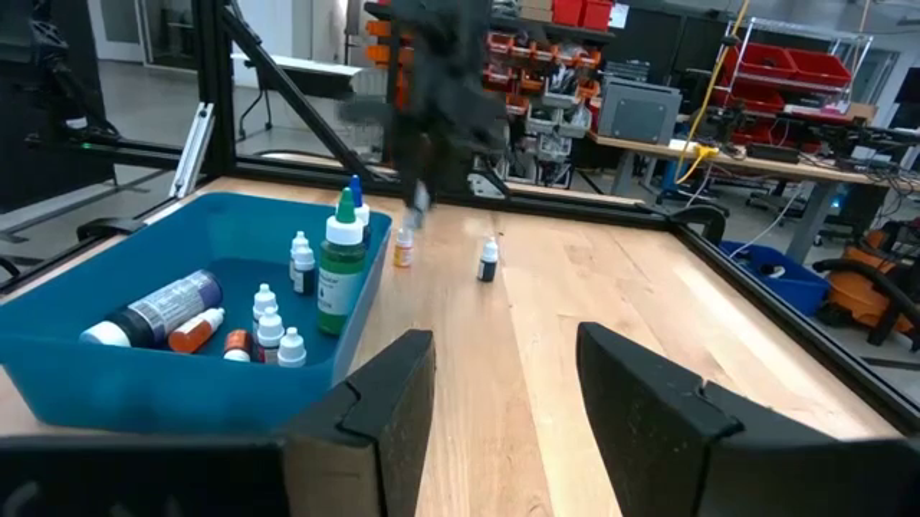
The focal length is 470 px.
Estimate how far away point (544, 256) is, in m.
0.59
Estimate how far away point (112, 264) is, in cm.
32.6
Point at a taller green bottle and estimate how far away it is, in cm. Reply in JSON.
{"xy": [342, 252], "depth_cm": 34.6}
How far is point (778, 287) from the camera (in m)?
2.37
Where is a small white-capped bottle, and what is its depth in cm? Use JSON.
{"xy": [292, 352], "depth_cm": 28.6}
